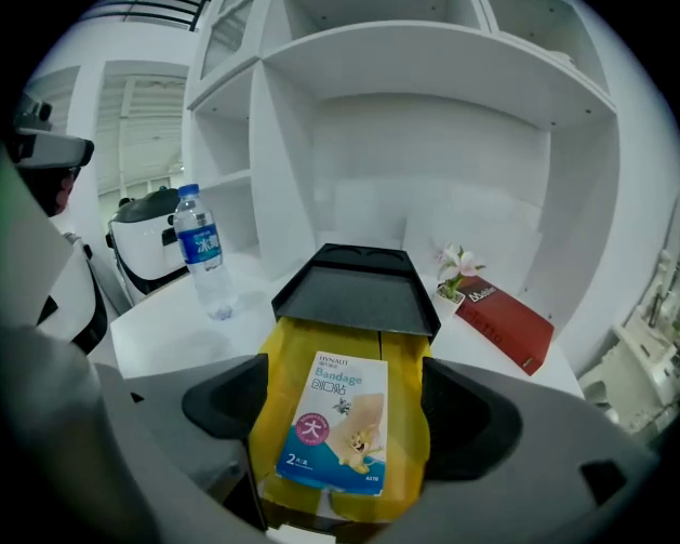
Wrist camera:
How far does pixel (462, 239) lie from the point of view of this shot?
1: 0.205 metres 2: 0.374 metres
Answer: 2
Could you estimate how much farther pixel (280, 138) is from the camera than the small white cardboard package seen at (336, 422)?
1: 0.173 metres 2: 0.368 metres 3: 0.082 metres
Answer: 1
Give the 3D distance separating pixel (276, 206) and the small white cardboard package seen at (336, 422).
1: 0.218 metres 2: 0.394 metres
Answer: 2
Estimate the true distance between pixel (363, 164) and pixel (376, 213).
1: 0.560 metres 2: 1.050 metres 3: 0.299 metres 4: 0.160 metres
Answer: 4
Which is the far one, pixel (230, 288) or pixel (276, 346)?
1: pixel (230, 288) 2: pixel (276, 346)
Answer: 1
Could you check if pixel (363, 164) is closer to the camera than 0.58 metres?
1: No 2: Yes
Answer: 2
